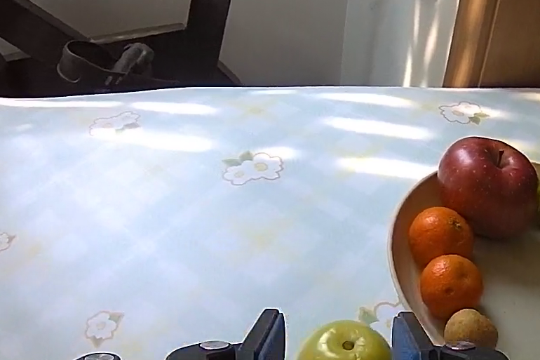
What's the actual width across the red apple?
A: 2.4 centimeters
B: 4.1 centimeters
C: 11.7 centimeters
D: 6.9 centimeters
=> D: 6.9 centimeters
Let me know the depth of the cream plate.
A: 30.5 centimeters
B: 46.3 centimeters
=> A: 30.5 centimeters
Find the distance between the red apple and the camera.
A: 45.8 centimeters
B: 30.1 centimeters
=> B: 30.1 centimeters
